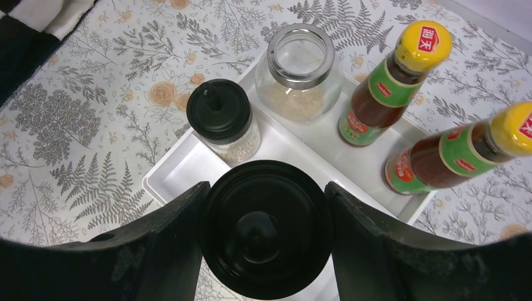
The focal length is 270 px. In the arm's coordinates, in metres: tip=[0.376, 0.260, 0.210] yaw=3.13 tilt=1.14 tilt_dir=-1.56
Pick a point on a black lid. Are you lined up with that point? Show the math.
Black lid: pixel (266, 228)
Spot straight below the gripper: (267, 187)
Gap right in the image ≈ 0.003 m
Gap up in the image ≈ -0.022 m
Image right, in the arm's axes = (cos(yaw), sin(yaw)) = (cos(3.13), sin(3.13)) = (-1.000, 0.012)
Image up, in the arm's axes = (-sin(yaw), cos(yaw)) = (-0.012, -1.000)
Move = gap right * image right + gap up * image up = 0.003 * (-1.000, 0.012) + (-0.022) * (-0.012, -1.000) = (-0.003, 0.022) m
Target = tip + move = (0.376, 0.260) + (-0.003, 0.022) = (0.373, 0.282) m
Distance to move = sqrt((-0.003)^2 + 0.022^2) = 0.022 m
Lined up (within 0.02 m)? 0.022 >= 0.02, so no
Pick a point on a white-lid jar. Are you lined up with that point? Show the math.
White-lid jar: pixel (298, 75)
Spot straight below the gripper: (267, 187)
Gap right in the image ≈ 0.025 m
Gap up in the image ≈ 0.122 m
Image right, in the arm's axes = (cos(yaw), sin(yaw)) = (cos(3.13), sin(3.13)) = (-1.000, 0.012)
Image up, in the arm's axes = (-sin(yaw), cos(yaw)) = (-0.012, -1.000)
Move = gap right * image right + gap up * image up = 0.025 * (-1.000, 0.012) + 0.122 * (-0.012, -1.000) = (-0.026, -0.122) m
Target = tip + move = (0.376, 0.260) + (-0.026, -0.122) = (0.350, 0.138) m
Distance to move = sqrt((-0.026)^2 + (-0.122)^2) = 0.125 m
Lined up (within 0.02 m)? 0.125 >= 0.02, so no
